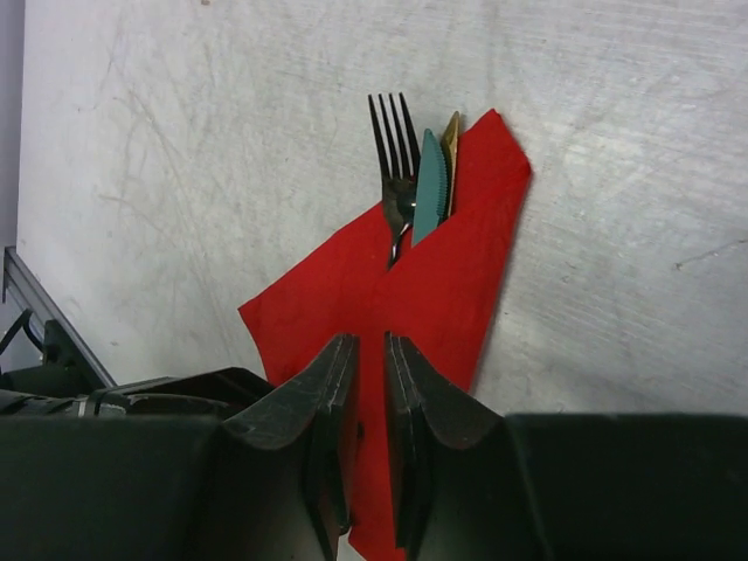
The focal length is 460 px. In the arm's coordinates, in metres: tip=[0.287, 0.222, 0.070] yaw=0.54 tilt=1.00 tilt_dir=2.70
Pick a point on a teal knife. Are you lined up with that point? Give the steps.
Teal knife: at (433, 187)
Going straight down, the gripper lands at: (461, 312)
Error right in the picture ≈ -0.011 m
Error up in the picture ≈ 0.053 m
Picture right, in the arm's axes = (cos(yaw), sin(yaw)) = (cos(0.54), sin(0.54)) = (0.858, 0.514)
Picture up, in the arm's axes = (-sin(yaw), cos(yaw)) = (-0.514, 0.858)
Move = error right × picture right + error up × picture up = -0.011 × (0.858, 0.514) + 0.053 × (-0.514, 0.858) = (-0.037, 0.040) m
Target = tip + move = (0.287, 0.222) + (-0.037, 0.040) = (0.250, 0.262) m
Length of the move = √((-0.037)² + 0.040²) = 0.054 m
Lined up (within 0.02 m)? 0.054 ≥ 0.02, so no
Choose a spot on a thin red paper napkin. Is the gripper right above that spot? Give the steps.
Thin red paper napkin: at (435, 298)
Going straight down, the gripper lands at: (461, 312)
Error right in the picture ≈ -0.014 m
Error up in the picture ≈ 0.005 m
Picture right, in the arm's axes = (cos(yaw), sin(yaw)) = (cos(0.54), sin(0.54)) = (0.858, 0.514)
Picture up, in the arm's axes = (-sin(yaw), cos(yaw)) = (-0.514, 0.858)
Move = error right × picture right + error up × picture up = -0.014 × (0.858, 0.514) + 0.005 × (-0.514, 0.858) = (-0.015, -0.003) m
Target = tip + move = (0.287, 0.222) + (-0.015, -0.003) = (0.272, 0.219) m
Length of the move = √((-0.015)² + (-0.003)²) = 0.015 m
Lined up (within 0.02 m)? 0.015 < 0.02, so yes
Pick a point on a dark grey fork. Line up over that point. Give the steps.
Dark grey fork: at (399, 158)
Going straight down, the gripper lands at: (461, 312)
Error right in the picture ≈ -0.035 m
Error up in the picture ≈ 0.069 m
Picture right, in the arm's axes = (cos(yaw), sin(yaw)) = (cos(0.54), sin(0.54)) = (0.858, 0.514)
Picture up, in the arm's axes = (-sin(yaw), cos(yaw)) = (-0.514, 0.858)
Move = error right × picture right + error up × picture up = -0.035 × (0.858, 0.514) + 0.069 × (-0.514, 0.858) = (-0.065, 0.041) m
Target = tip + move = (0.287, 0.222) + (-0.065, 0.041) = (0.222, 0.263) m
Length of the move = √((-0.065)² + 0.041²) = 0.077 m
Already lined up (within 0.02 m)? 0.077 ≥ 0.02, so no
